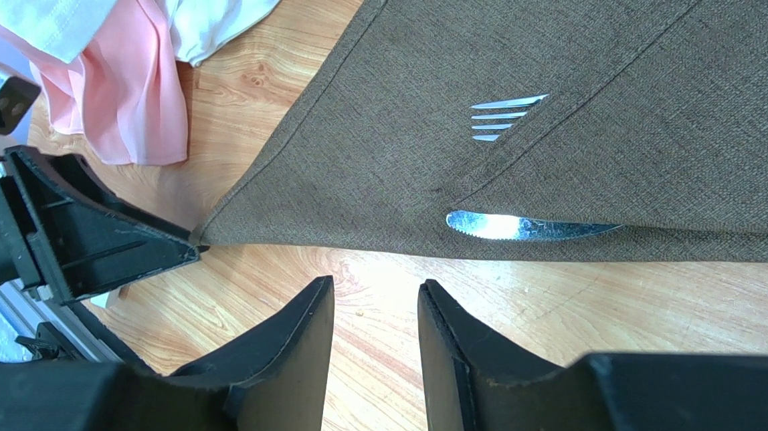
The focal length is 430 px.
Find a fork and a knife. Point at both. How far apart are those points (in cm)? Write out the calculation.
Fork: pixel (504, 115), depth ≈ 21.8 cm
Knife: pixel (531, 226), depth ≈ 21.1 cm
Difference across the image ≈ 5.8 cm
Depth difference = 21.8 − 21.1 = 0.7 cm
Distance = √(difference across the image² + depth difference²) = √(5.8² + 0.7²) = 5.8 cm
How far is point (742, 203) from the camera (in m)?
0.162
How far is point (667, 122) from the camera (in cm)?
17.9
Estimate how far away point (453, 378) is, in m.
0.078
